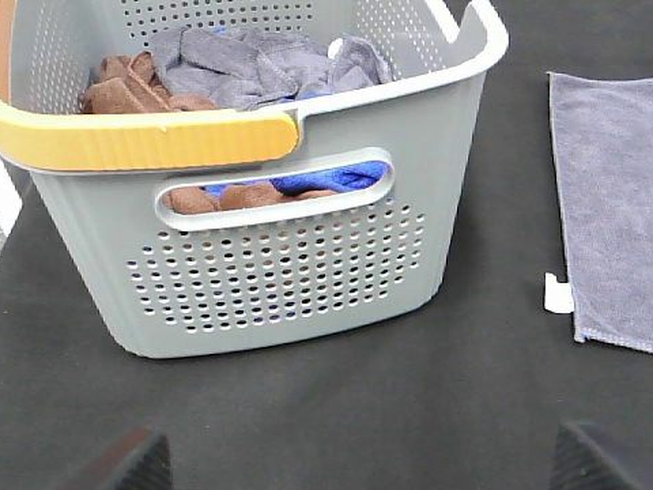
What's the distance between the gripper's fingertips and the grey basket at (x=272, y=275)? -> 27.8cm
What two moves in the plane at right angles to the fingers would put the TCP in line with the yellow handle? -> 6.9cm to the left and 3.2cm up
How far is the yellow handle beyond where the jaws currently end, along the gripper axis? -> 20.2cm
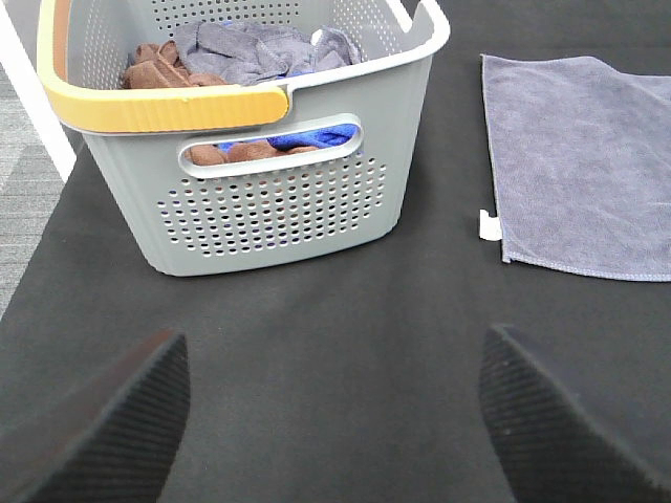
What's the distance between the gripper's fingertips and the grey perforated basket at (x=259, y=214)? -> 27.6cm
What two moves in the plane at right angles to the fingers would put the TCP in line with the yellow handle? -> 7.6cm to the left and 3.1cm up
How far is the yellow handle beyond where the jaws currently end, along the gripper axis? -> 20.1cm
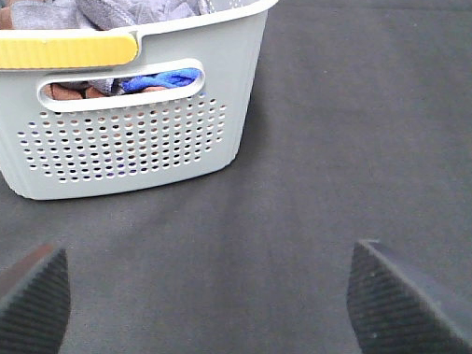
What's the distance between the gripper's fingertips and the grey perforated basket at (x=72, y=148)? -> 28.5cm
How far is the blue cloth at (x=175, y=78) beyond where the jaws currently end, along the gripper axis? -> 36.0cm
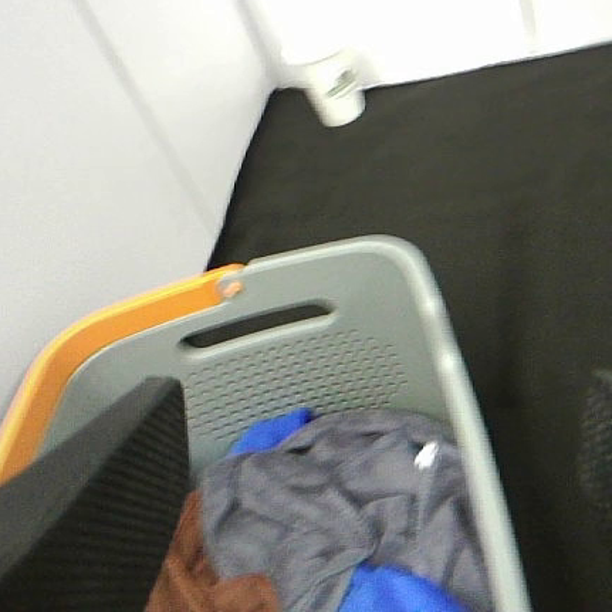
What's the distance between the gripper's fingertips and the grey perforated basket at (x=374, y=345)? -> 39.3cm
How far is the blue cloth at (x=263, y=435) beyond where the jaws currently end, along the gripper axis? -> 35.1cm
